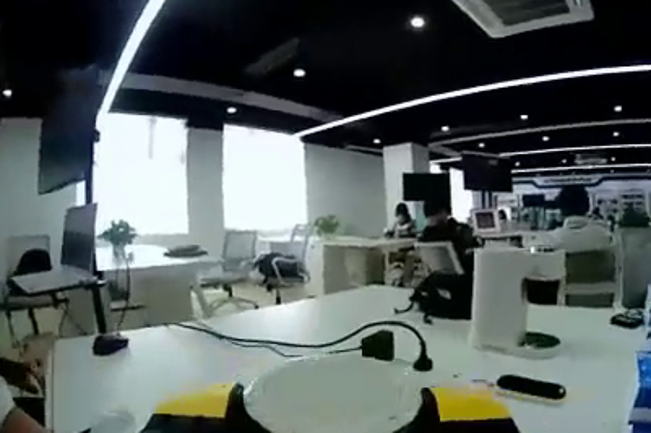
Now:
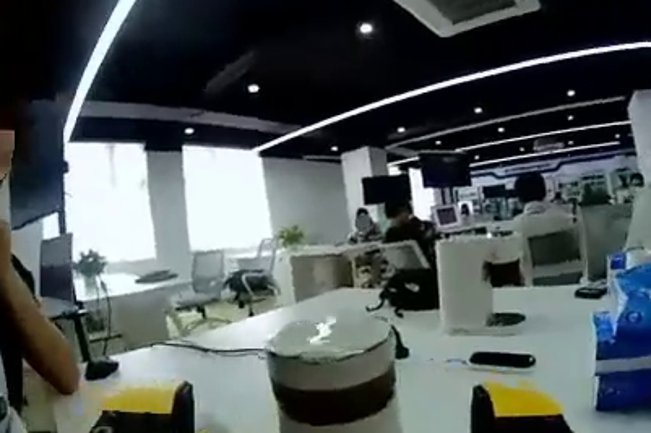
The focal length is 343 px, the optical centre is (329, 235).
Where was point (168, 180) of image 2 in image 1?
[206, 158]
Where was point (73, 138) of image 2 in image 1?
[112, 109]
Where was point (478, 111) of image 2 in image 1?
[523, 117]
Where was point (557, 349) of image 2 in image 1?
[589, 382]
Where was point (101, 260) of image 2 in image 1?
[131, 231]
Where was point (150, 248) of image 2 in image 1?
[182, 223]
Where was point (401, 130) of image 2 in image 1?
[445, 129]
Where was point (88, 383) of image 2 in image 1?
[95, 358]
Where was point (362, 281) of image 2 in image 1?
[394, 277]
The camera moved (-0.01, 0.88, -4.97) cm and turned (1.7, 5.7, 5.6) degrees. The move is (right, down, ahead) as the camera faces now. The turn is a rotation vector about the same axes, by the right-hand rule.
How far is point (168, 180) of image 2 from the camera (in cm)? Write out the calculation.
Same point in image 1: (206, 158)
Lens distortion: too large to triangulate
Estimated depth: about 486.5 cm
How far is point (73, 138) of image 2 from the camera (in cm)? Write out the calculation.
Same point in image 1: (112, 109)
Lens distortion: too large to triangulate
Estimated depth: about 373.5 cm
